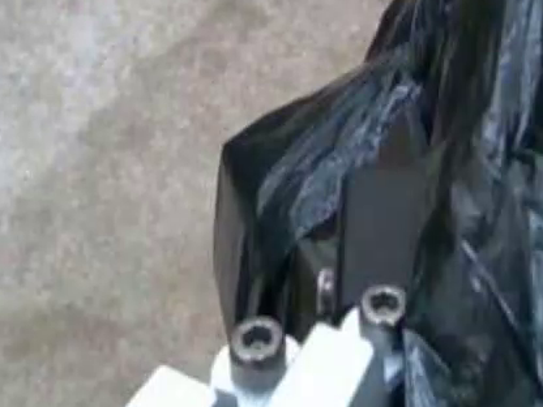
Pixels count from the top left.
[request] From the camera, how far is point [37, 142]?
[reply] Roughly 540 millimetres.
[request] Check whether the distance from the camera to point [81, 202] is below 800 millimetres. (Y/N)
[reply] Y.
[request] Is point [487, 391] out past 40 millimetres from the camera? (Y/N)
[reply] Y.
